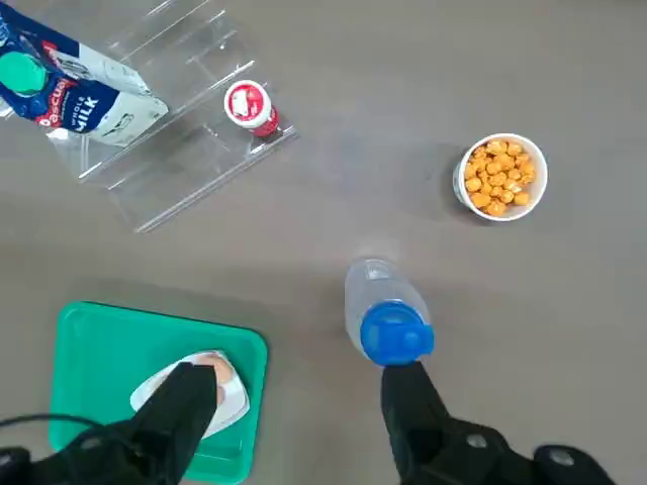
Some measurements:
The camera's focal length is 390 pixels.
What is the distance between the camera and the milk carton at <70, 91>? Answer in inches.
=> about 13.6 inches
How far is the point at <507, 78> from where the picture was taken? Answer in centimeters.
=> about 56.7 centimeters
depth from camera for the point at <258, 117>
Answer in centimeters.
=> about 47.9 centimeters
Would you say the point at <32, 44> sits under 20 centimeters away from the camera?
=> no
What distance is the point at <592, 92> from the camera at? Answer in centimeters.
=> about 56.5 centimeters
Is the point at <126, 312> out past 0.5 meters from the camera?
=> yes
